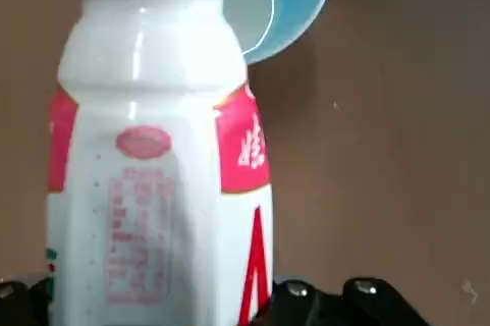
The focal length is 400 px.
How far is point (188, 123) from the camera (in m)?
0.085
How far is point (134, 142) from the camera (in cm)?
8.4
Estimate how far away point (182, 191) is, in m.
0.084
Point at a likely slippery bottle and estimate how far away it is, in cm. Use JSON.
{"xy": [160, 203], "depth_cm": 8.4}
